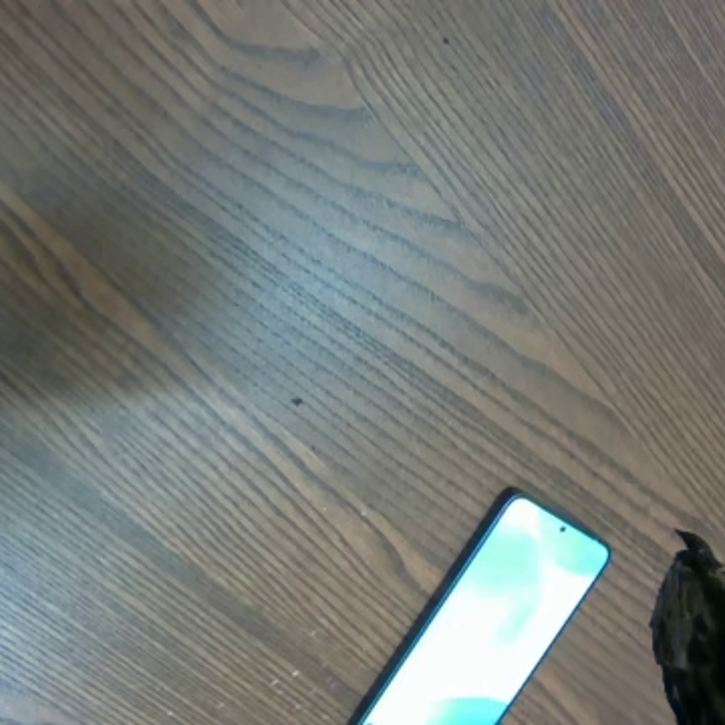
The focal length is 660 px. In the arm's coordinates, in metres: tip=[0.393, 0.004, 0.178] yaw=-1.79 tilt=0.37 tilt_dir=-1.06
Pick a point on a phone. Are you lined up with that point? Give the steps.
Phone: pixel (522, 576)
Where the gripper would land: (171, 352)
Error right in the image ≈ 0.172 m
Error up in the image ≈ -0.124 m
Image right, in the arm's axes = (cos(yaw), sin(yaw)) = (cos(-1.79), sin(-1.79)) = (-0.217, -0.976)
Image up, in the arm's axes = (-sin(yaw), cos(yaw)) = (0.976, -0.217)
Move = error right × image right + error up × image up = 0.172 × (-0.217, -0.976) + (-0.124) × (0.976, -0.217) = (-0.158, -0.141) m
New position = tip + move = (0.393, 0.004) + (-0.158, -0.141) = (0.235, -0.137) m
Length of the move = √((-0.158)² + (-0.141)²) = 0.212 m
Lined up (within 0.02 m)? 0.212 ≥ 0.02, so no
